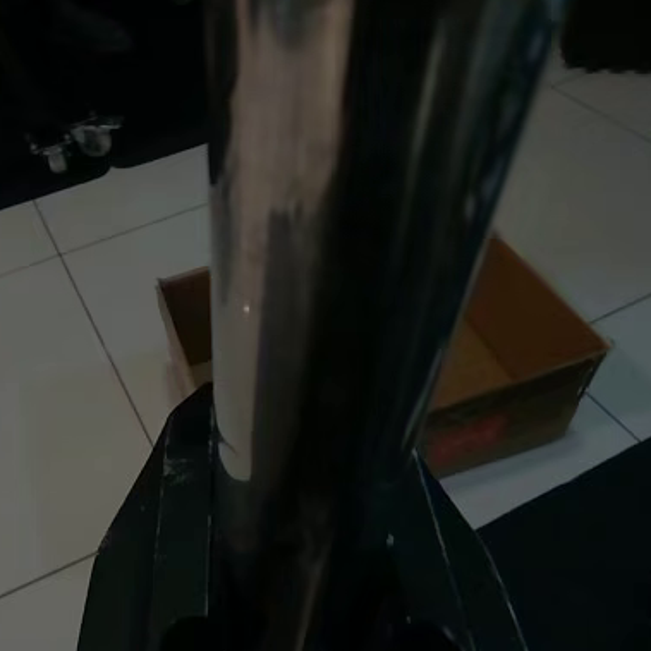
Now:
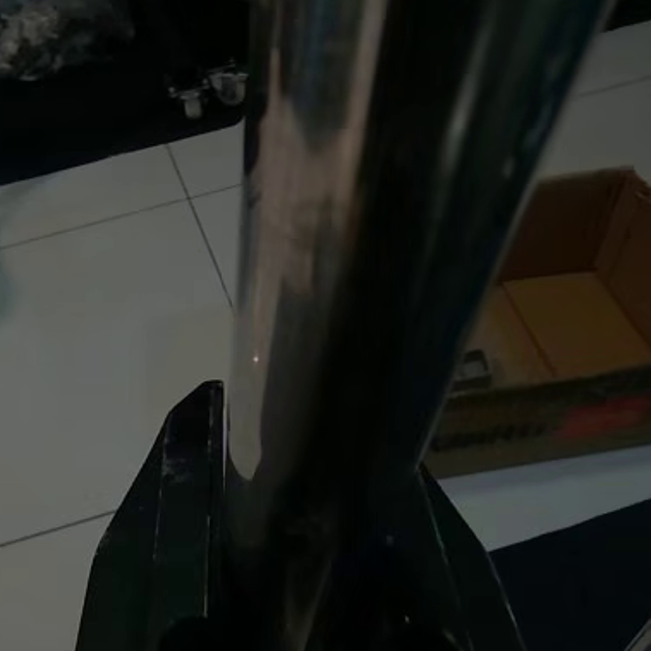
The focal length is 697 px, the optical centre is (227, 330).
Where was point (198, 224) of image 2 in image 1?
[71, 281]
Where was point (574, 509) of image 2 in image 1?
hidden
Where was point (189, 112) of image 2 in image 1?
[54, 167]
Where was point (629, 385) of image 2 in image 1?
[485, 407]
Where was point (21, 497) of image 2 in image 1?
out of view
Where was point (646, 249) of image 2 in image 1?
[490, 275]
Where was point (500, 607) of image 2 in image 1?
on the gripper
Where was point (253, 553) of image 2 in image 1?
on the gripper
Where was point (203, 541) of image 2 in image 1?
on the gripper
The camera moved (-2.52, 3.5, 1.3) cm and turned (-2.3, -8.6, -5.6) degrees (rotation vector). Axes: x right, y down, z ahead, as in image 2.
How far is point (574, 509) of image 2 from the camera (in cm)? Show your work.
In image 1: hidden, so can't triangulate
Estimated depth ≈ 83.4 cm
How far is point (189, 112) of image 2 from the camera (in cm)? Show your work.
In image 1: (54, 167)
Lens distortion: small
With the camera's turn undone = (54, 167) rotated by (2.3, 8.6, 5.6) degrees = (178, 131)
Disparity in y = 131 - 112 = 19 px
Pixels from centre = 131 - 330 = -199 px
Depth = (focal length · move down - pixels from centre · move ahead) / disparity = (697 · 3.5 - (-199) · 1.3) / 19 = (2439.5 - (-258.7)) / 19 = 2698.2 / 19 = 142.0 cm
